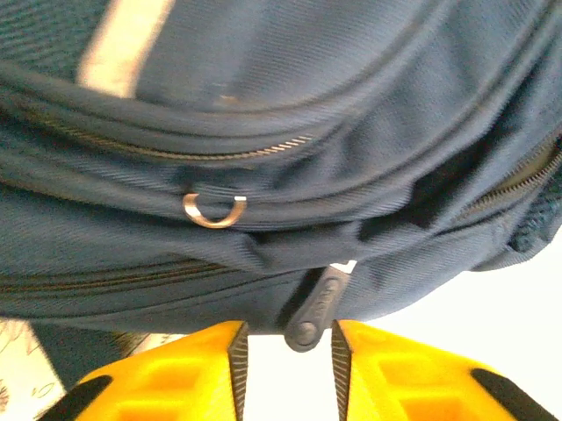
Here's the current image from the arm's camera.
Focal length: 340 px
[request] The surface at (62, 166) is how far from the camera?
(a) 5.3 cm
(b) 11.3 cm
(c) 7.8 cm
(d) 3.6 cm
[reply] (c) 7.8 cm
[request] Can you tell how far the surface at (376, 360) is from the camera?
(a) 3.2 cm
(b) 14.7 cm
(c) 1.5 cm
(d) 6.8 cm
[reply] (d) 6.8 cm
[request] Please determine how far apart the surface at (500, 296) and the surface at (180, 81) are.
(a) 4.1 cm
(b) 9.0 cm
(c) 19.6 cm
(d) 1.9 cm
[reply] (c) 19.6 cm
